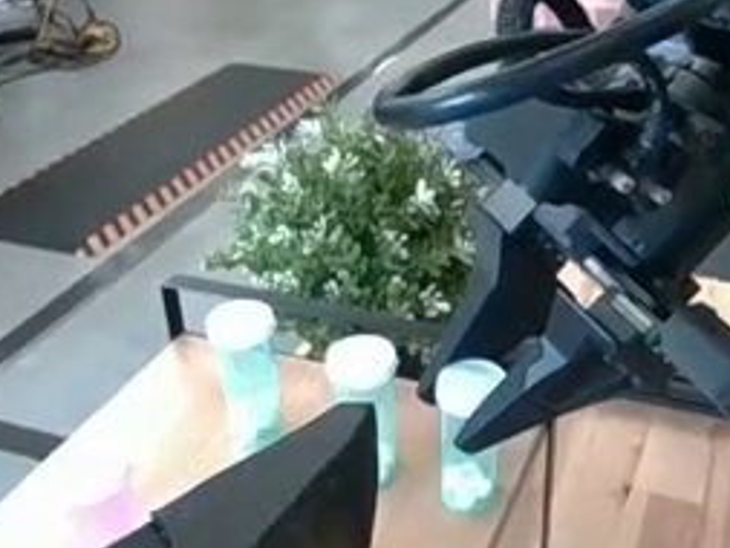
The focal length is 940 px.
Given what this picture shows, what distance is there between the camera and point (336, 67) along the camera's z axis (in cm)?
390.7

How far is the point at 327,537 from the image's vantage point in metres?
0.09

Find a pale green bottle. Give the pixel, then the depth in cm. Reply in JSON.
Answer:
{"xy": [468, 483], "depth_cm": 38.0}

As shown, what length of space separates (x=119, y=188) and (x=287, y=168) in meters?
2.61

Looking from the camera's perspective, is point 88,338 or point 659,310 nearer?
point 659,310

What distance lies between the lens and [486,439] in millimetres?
357

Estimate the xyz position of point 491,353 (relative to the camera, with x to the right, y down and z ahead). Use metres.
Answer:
(0.052, 0.032, 0.373)

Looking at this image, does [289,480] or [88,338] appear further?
[88,338]

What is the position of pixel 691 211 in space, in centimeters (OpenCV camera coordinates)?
(10.9, -2.1, 30.0)

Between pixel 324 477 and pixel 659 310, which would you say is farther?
pixel 659 310

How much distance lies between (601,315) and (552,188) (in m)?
0.05

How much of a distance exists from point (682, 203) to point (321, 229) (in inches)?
10.66

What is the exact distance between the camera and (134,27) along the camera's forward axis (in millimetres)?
4480

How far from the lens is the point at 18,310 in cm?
251.8

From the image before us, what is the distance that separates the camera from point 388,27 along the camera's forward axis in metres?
4.33

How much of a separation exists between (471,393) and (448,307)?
0.17 metres

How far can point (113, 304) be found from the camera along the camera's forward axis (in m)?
2.51

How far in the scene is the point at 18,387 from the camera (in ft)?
7.30
